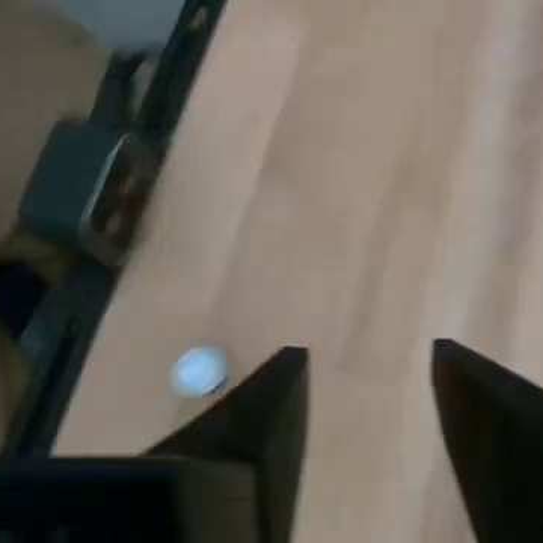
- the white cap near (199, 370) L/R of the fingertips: left
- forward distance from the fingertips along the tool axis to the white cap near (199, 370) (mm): 54
